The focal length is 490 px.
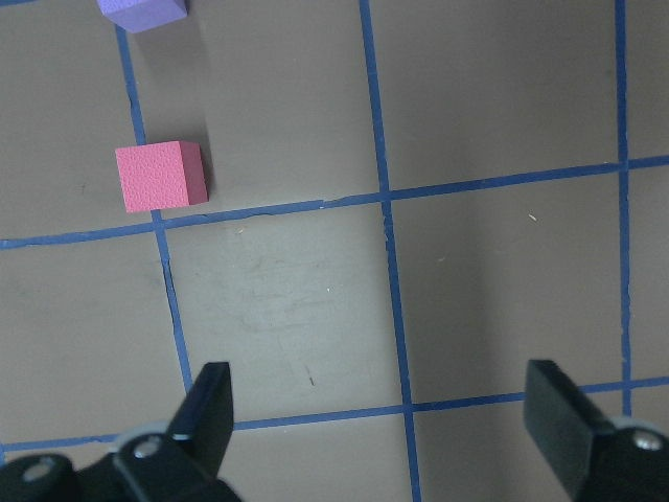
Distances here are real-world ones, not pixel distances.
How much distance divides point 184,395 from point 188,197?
23.8 cm

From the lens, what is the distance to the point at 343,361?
0.537 m

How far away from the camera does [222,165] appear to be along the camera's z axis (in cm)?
50.1

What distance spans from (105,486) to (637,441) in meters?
0.105

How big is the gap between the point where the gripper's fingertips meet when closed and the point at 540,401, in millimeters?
50

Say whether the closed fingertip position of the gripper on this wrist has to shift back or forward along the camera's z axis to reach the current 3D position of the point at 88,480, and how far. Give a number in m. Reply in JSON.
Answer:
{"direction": "back", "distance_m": 0.062}

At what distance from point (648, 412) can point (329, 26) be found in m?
0.534

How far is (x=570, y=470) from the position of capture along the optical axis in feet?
0.372

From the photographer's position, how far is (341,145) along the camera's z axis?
495mm

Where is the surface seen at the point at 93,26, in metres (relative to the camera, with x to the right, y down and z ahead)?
(-0.245, -0.219, 0.479)

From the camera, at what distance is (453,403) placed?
543 millimetres

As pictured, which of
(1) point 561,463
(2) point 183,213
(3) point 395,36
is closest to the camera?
(1) point 561,463

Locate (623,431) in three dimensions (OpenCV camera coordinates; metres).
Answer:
(0.060, 0.039, 0.104)

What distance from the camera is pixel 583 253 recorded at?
509mm

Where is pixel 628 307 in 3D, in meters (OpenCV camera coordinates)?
(0.303, 0.062, 0.518)

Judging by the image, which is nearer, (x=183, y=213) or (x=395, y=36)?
(x=395, y=36)

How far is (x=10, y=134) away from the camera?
1.641 ft

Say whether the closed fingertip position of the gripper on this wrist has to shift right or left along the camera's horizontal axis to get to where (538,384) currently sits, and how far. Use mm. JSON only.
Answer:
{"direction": "right", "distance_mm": 42}

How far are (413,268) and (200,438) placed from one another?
1.368 feet

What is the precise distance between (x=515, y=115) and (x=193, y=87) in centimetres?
32.1

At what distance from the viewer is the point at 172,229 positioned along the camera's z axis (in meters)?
0.515

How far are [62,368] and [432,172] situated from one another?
18.14 inches

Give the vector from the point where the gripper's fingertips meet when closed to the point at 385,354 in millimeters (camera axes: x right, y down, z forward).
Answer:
(34, 76, 376)

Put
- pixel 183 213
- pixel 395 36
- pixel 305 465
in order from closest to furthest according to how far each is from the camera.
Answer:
1. pixel 395 36
2. pixel 183 213
3. pixel 305 465

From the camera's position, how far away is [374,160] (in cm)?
49.6

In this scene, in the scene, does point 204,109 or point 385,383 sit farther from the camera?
point 385,383

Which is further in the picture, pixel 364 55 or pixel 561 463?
pixel 364 55
